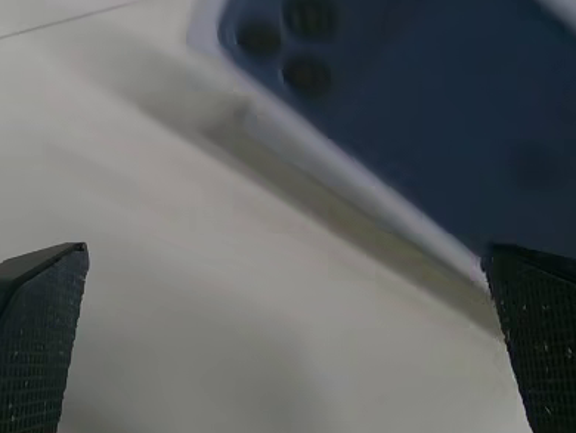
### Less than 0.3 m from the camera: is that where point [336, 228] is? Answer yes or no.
Yes.

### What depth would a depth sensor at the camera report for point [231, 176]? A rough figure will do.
I'd estimate 0.24 m.

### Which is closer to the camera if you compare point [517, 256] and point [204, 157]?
Point [517, 256] is the nearer one.

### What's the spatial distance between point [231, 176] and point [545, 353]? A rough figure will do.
Around 0.17 m.

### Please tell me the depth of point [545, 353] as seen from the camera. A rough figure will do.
It's about 0.09 m away.

